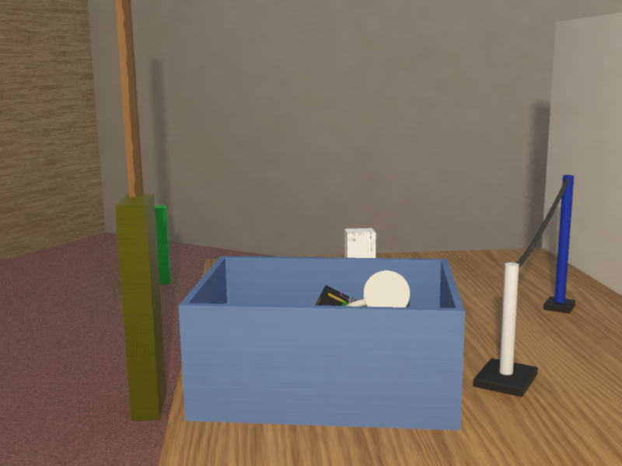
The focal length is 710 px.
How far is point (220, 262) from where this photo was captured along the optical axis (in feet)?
3.840

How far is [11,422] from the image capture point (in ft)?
8.515

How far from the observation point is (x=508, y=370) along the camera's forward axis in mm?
1098

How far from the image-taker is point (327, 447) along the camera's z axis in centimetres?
92.5

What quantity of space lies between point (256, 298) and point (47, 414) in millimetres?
1778

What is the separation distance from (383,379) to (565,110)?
1084mm

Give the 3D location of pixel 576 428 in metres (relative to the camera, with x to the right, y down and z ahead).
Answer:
(0.359, 0.265, 0.966)

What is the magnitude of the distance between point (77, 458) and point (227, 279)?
4.776 ft

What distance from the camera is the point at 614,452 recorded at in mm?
905

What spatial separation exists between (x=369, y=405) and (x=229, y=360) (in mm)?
200

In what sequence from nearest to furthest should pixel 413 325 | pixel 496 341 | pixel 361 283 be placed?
pixel 413 325
pixel 361 283
pixel 496 341

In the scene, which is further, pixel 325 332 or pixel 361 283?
pixel 361 283

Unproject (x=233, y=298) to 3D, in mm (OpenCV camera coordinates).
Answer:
(-132, 112, 1218)

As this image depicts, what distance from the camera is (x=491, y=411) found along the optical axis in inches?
40.03

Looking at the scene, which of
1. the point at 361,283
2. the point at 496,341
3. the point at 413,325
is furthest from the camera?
the point at 496,341

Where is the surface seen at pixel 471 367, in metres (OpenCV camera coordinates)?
(0.262, 0.220, 1.164)

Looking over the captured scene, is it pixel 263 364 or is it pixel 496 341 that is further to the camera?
pixel 496 341

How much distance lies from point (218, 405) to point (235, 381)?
4.4 cm

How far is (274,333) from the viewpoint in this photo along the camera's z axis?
0.958 meters

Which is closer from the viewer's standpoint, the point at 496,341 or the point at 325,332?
the point at 325,332

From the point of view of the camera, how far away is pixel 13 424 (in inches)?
101.50

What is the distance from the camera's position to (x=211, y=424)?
3.245ft

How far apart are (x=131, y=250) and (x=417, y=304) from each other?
4.886 ft
